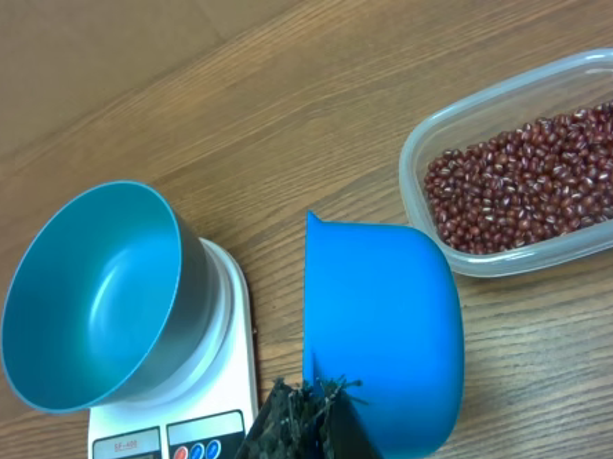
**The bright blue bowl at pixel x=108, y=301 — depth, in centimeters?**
38.4

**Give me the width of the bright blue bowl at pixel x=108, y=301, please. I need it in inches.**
6.5

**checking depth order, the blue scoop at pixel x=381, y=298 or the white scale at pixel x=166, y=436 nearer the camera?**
blue scoop

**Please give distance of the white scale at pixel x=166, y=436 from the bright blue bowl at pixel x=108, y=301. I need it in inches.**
5.0

